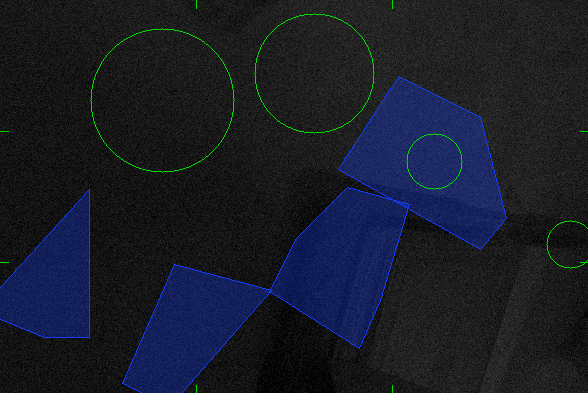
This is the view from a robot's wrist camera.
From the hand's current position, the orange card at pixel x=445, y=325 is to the right.
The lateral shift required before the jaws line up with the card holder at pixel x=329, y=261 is 0.7 centimetres to the right.
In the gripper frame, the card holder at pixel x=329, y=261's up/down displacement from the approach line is 2.8 centimetres up.
